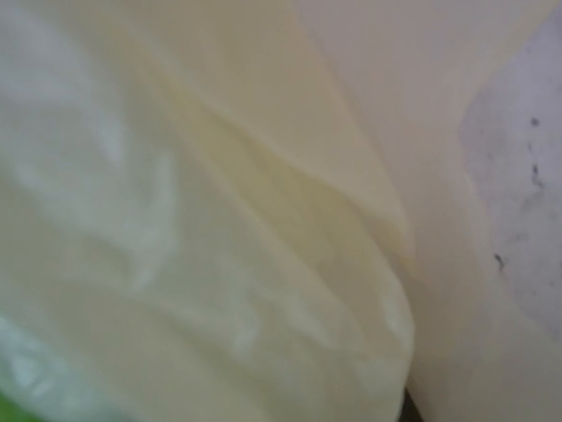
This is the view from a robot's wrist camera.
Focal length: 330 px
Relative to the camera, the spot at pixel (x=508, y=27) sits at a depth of 8.7 cm.
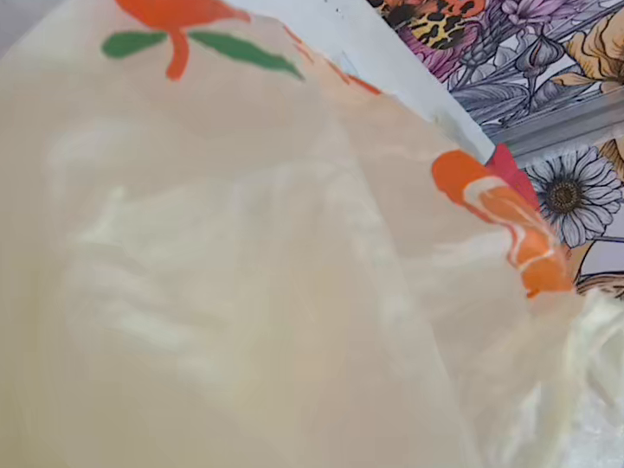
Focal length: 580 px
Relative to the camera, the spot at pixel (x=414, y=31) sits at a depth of 60.2 cm.
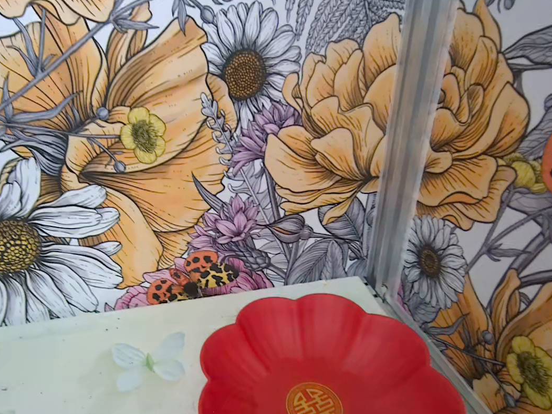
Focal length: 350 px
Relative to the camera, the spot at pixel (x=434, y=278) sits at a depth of 53.2 cm.
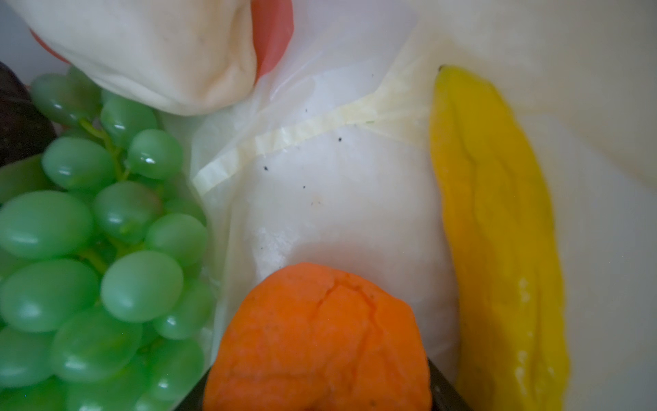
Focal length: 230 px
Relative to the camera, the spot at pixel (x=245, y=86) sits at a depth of 8.7 cm.
